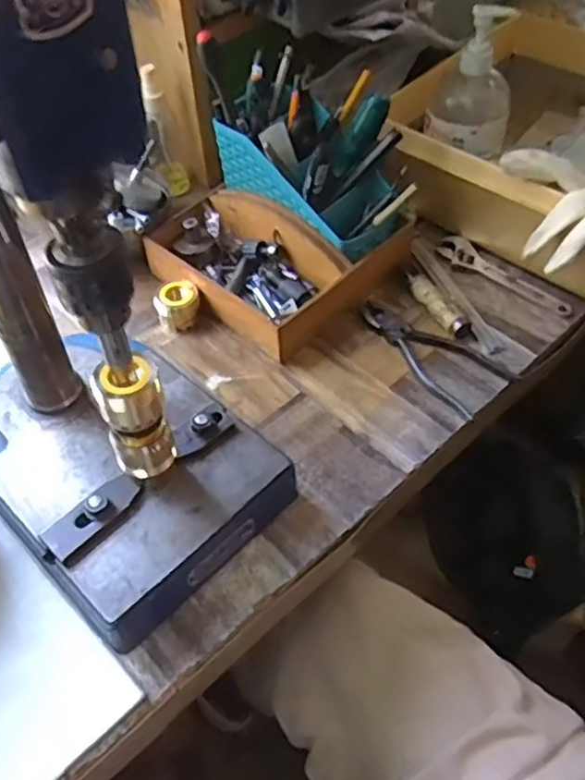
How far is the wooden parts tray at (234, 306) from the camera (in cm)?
65.9
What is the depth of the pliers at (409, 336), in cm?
62.0
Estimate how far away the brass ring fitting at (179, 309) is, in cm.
65.9
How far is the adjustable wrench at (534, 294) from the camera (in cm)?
67.1
